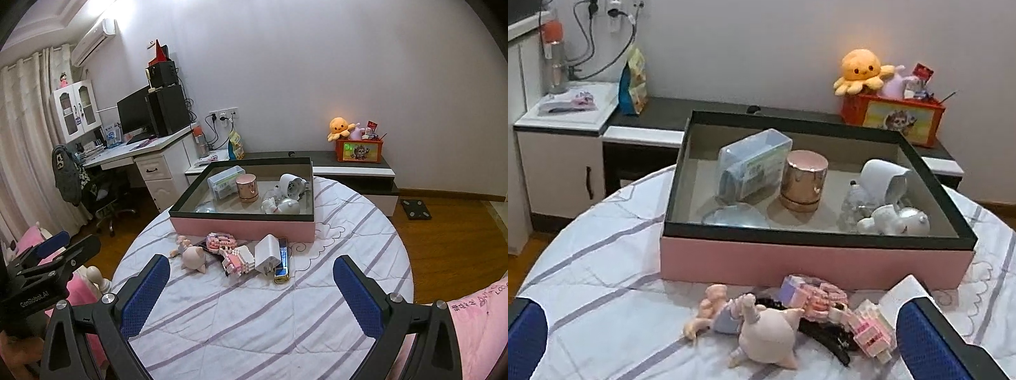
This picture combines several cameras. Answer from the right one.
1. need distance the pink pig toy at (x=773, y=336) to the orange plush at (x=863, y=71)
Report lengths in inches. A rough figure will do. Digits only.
48
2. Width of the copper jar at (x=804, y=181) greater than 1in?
Yep
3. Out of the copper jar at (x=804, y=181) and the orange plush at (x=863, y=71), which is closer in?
copper jar
